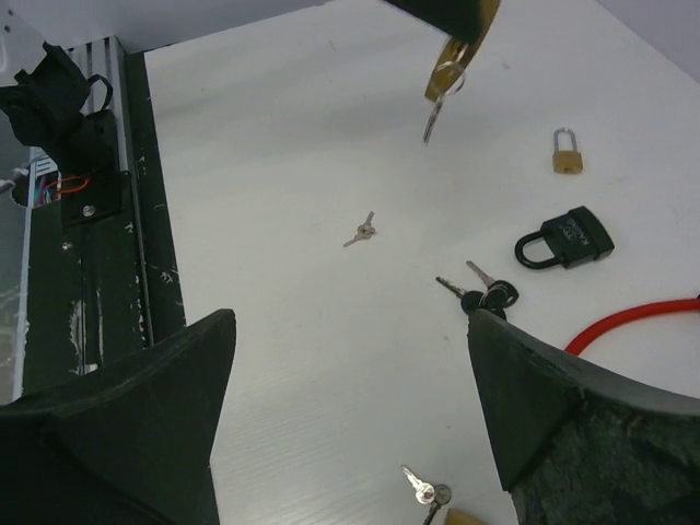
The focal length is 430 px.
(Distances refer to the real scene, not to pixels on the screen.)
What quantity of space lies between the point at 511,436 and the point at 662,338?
372 mm

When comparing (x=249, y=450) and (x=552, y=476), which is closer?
(x=552, y=476)

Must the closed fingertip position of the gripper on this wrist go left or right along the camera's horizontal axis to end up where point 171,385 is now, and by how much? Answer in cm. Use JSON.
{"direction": "left", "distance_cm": 4.1}

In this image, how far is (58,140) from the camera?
0.490m

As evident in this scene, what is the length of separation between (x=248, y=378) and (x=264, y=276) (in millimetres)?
111

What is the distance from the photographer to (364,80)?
608mm

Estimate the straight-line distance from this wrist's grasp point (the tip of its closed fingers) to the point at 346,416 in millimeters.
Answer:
254

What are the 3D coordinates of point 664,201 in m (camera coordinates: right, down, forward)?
(0.342, -0.072, 0.466)

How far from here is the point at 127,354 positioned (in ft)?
1.389

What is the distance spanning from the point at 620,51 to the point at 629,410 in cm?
71.0

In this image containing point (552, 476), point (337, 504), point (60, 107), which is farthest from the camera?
point (60, 107)

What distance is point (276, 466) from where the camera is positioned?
14.22 inches

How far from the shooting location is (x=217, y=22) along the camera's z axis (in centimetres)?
75.1

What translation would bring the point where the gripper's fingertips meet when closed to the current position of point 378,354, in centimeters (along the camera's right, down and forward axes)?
(2.4, 6.3, 25.3)

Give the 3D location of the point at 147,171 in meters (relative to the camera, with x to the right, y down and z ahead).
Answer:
(-0.272, -0.127, 0.559)

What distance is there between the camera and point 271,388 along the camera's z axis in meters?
0.395

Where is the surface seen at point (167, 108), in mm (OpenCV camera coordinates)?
(-268, -229, 613)

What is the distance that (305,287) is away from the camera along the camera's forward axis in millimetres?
446

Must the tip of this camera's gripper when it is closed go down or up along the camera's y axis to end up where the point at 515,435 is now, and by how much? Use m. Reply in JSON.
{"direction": "down", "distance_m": 0.023}

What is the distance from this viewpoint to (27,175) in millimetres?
562

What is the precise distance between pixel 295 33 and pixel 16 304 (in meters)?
0.544

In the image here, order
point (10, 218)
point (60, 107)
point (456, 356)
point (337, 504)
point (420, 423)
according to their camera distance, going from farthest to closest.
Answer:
point (10, 218), point (60, 107), point (456, 356), point (420, 423), point (337, 504)

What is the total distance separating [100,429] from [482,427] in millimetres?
348

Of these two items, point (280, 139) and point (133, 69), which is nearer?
point (280, 139)

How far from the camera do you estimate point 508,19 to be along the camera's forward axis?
2.158 ft

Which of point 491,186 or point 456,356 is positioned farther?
point 491,186

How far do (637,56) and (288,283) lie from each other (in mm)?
577
